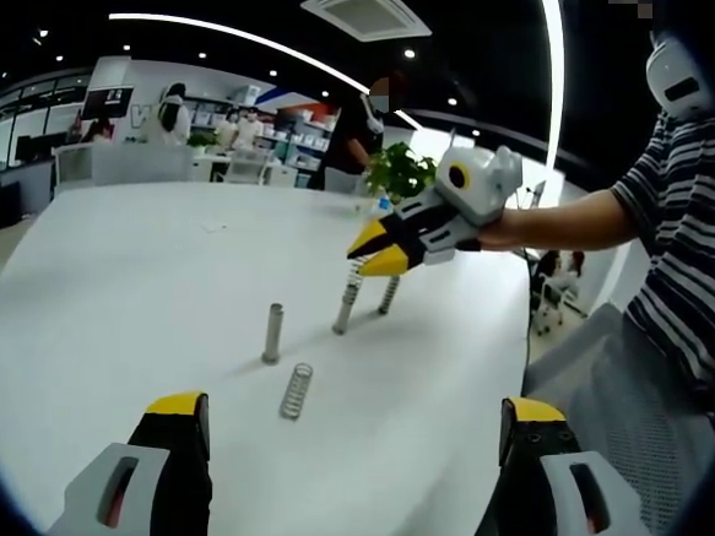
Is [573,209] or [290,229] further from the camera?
[290,229]

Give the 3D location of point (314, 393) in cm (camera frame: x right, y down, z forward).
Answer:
(-3.6, 10.5, 19.8)

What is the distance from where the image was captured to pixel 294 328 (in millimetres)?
272

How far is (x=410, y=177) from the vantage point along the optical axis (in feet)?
2.914

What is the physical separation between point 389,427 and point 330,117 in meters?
5.913

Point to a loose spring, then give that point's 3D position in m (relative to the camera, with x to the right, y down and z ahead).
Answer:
[296, 391], at (-0.049, 0.097, 0.184)

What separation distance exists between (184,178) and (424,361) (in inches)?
45.16

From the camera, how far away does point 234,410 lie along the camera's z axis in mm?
155

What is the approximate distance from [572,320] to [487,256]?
3878 mm

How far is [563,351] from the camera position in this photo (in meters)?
0.272

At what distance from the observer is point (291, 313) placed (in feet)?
0.969

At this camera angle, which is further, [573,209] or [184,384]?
[573,209]

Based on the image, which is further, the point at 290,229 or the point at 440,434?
the point at 290,229

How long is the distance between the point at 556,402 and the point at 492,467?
18.1cm

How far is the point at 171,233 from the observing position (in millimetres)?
394

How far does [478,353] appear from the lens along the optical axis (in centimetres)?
32.1

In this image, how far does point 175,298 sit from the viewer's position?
24.4 cm

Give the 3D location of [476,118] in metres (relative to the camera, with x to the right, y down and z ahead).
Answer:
(2.284, -2.930, 4.039)
